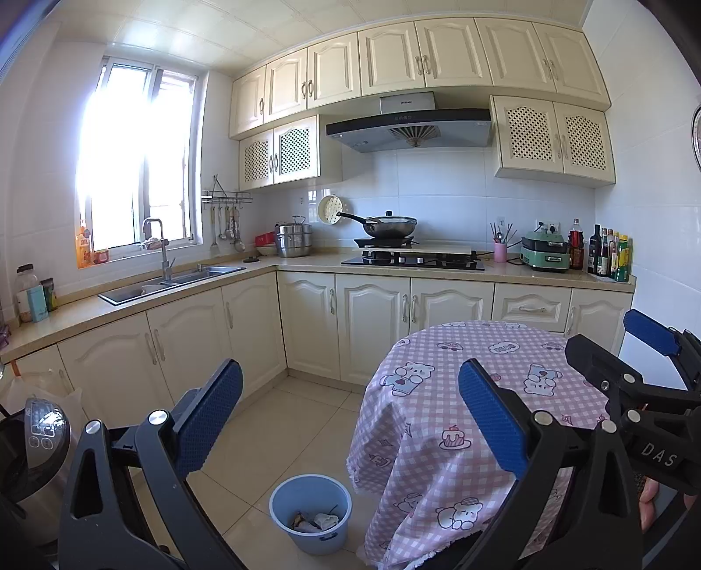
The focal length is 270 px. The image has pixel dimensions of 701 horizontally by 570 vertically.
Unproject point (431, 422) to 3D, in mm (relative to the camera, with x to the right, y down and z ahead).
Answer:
(134, 225, 392)

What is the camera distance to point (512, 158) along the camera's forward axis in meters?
1.153

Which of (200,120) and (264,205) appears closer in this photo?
(200,120)

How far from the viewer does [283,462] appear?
103.3 cm

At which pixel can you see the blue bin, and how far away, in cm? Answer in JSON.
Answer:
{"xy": [281, 509], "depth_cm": 62.7}

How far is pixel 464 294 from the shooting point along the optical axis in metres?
1.190

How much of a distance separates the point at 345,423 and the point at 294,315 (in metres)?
0.712

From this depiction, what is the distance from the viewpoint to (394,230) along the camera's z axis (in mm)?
1512

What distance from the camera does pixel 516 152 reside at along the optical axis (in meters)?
1.134

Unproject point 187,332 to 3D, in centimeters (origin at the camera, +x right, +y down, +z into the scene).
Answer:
(-73.0, 21.1, 105.0)

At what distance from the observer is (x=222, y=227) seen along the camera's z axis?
72.89 inches

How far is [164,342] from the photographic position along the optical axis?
93.3 cm

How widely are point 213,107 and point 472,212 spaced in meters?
2.054

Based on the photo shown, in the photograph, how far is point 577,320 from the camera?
956mm

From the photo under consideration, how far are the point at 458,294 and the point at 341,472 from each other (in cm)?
97.2

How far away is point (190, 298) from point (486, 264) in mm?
1524

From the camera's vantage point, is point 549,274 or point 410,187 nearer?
point 549,274

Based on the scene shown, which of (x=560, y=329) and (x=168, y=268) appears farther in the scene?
(x=168, y=268)
